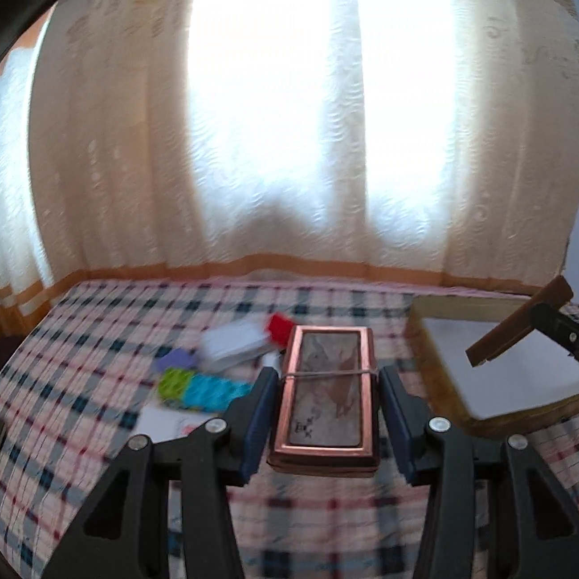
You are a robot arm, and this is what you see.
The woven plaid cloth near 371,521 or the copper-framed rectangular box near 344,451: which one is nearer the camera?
The copper-framed rectangular box
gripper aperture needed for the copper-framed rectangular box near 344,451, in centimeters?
3.8 cm
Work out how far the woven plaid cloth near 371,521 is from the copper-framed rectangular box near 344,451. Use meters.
0.137 m
